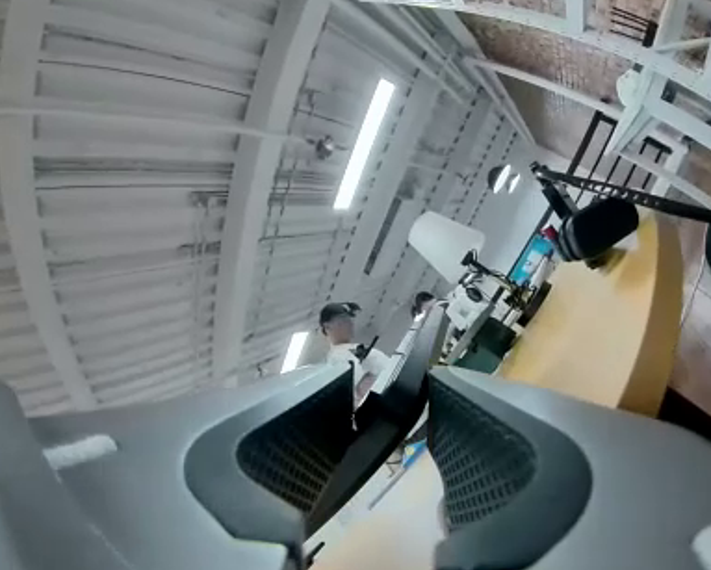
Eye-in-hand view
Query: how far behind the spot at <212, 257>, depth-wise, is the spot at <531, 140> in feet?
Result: 3.1 ft behind.
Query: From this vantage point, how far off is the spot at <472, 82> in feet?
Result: Roughly 8.5 ft.
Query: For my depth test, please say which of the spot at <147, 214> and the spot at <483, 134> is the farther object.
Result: The spot at <483, 134> is farther.
